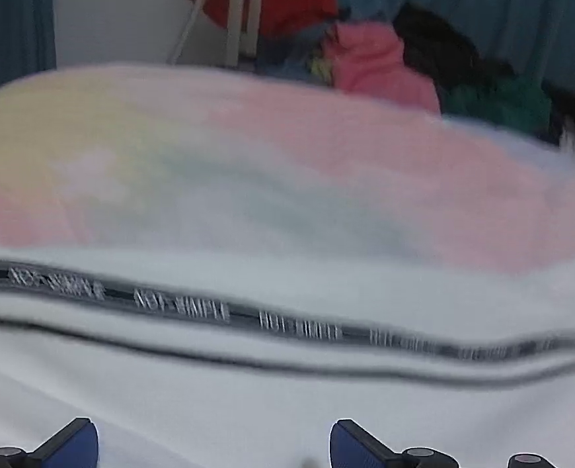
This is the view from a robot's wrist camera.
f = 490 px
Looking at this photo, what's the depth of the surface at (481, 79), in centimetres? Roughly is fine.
around 130 centimetres
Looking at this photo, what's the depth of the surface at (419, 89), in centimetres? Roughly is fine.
around 130 centimetres
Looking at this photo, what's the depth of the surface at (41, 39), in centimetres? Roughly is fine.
around 157 centimetres
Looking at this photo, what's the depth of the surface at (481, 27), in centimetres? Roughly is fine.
around 158 centimetres
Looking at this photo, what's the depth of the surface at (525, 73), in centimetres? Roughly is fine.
around 163 centimetres
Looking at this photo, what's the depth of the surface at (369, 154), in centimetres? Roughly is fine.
around 55 centimetres
